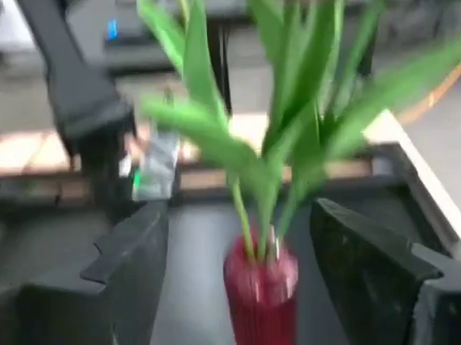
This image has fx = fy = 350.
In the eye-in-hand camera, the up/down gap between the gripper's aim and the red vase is 10.1 centimetres down.
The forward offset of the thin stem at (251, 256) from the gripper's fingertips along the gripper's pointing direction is 9.3 centimetres.
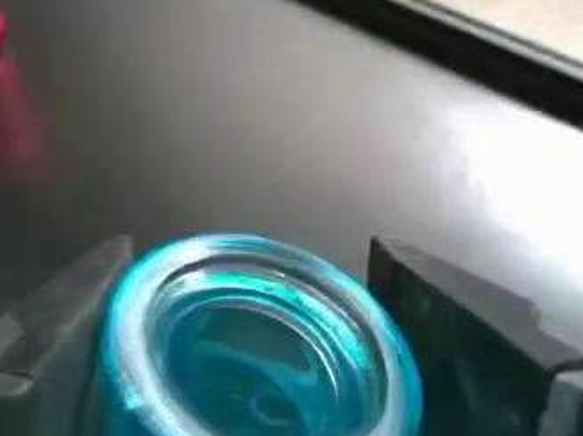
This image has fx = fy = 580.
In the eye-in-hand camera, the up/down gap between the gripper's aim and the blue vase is 0.7 centimetres down.
